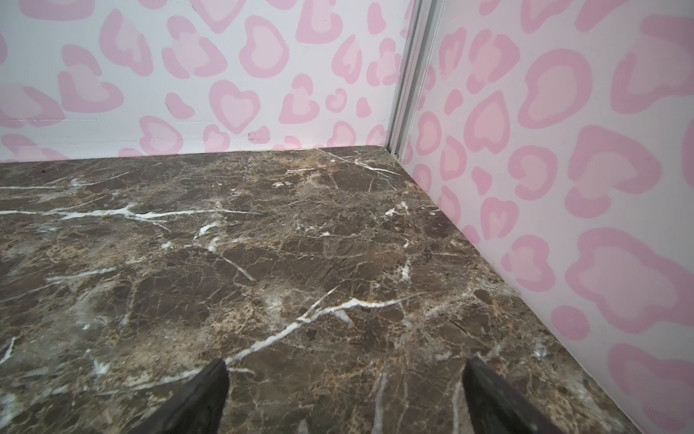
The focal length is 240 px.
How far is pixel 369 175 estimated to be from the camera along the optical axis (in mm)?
382

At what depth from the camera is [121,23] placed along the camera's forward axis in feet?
0.971

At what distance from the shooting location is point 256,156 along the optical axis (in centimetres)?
38.6

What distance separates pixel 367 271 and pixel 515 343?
0.138 metres

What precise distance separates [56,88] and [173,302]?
1.094 ft

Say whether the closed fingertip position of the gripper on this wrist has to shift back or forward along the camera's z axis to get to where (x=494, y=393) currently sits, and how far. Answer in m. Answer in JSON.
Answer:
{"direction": "back", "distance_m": 0.020}

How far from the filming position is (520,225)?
0.300 metres

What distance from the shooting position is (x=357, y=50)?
0.395m

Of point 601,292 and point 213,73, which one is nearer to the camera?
point 601,292

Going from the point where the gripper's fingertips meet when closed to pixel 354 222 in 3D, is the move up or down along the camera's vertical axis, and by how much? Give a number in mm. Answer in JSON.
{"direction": "up", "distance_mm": 45}

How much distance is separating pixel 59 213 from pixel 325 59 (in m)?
0.381

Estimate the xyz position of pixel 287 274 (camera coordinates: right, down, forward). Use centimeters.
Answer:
(-5.5, 5.1, 23.3)

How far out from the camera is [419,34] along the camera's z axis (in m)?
0.390

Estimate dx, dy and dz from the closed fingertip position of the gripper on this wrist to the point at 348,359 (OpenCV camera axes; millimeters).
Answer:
(4, 50, 89)

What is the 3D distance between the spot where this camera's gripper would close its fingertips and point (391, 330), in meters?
0.123

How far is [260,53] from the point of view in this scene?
357mm

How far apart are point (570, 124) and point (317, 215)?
0.917 ft

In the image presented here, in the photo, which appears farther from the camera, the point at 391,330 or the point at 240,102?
the point at 240,102

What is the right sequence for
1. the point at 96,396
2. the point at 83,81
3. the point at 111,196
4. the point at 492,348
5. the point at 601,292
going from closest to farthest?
the point at 96,396, the point at 492,348, the point at 601,292, the point at 111,196, the point at 83,81

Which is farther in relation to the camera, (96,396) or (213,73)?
(213,73)

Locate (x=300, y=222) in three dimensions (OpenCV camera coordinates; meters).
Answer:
(-0.053, 0.005, 0.287)

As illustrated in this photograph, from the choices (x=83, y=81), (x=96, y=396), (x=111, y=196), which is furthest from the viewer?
(x=83, y=81)

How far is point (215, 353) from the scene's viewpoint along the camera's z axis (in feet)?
0.579

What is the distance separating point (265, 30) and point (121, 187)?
0.888 ft

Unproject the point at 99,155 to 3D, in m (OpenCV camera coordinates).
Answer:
(-0.359, -0.085, 0.355)

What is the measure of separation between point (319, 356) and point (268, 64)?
14.88 inches

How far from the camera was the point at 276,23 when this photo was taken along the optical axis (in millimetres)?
343
